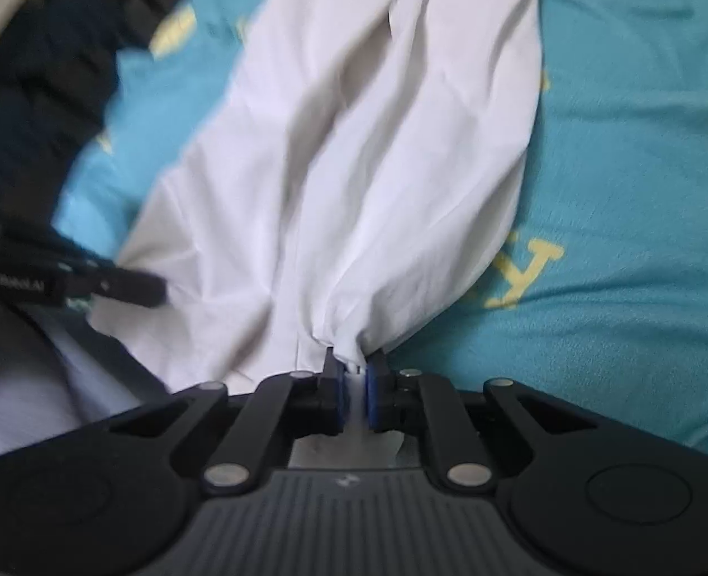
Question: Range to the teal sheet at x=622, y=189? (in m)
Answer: 0.188 meters

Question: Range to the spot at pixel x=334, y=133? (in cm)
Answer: 21.8 centimeters

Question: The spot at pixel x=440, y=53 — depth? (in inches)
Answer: 8.8 inches

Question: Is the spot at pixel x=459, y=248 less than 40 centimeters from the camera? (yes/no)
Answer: yes

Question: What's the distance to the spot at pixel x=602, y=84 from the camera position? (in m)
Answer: 0.201 meters

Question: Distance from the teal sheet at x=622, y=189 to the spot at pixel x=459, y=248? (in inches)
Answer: 4.3 inches

